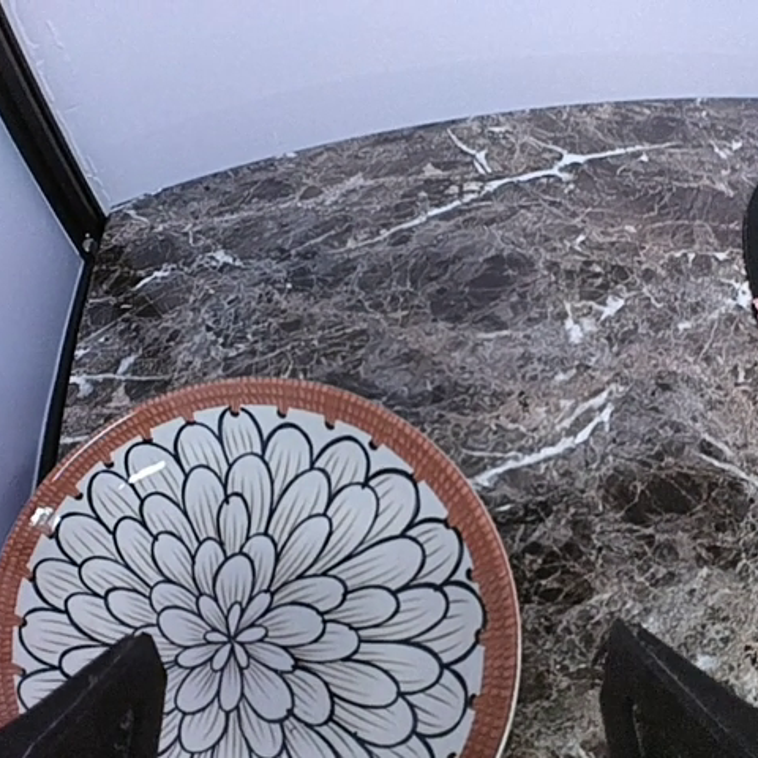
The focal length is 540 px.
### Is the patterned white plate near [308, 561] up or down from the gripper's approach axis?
down

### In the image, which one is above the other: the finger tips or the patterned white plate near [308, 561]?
the patterned white plate near [308, 561]

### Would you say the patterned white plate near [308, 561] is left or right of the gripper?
left

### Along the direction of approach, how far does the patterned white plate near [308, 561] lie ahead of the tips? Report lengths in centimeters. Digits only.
9.2

